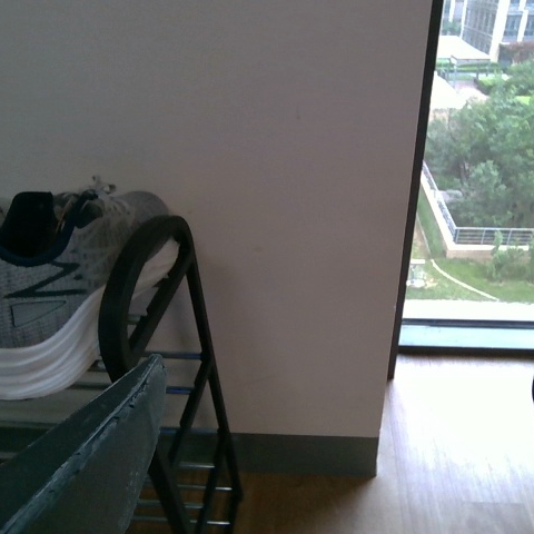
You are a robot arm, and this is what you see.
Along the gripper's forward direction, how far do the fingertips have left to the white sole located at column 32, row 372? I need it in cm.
15.0
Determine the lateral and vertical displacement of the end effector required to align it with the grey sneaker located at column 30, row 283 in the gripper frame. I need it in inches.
7.9 left and 3.3 down
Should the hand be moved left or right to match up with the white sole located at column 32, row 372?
left
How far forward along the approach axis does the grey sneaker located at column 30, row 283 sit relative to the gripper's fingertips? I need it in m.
0.176
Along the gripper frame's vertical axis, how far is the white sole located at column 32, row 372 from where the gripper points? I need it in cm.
14.0 down
